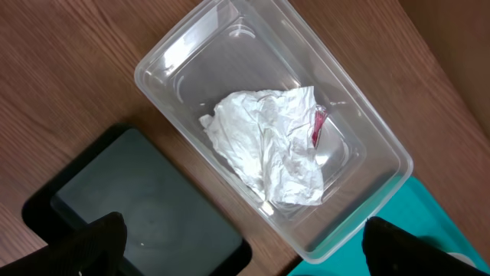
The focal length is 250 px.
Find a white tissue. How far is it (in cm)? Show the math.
Location: (259, 127)
Edge pixels: (256, 92), (265, 199)
Size in pixels = √((265 - 256)² + (199 - 92)²) = 107 px
Physical size ≈ 14.3 cm
Depth = focal length · physical size / size in pixels = 250 · 14.3 / 107 = 33.4 cm
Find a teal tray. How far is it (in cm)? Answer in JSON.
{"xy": [412, 211], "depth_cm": 43.8}
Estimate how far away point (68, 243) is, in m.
0.067
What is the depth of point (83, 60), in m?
0.347
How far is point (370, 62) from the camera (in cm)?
40.7
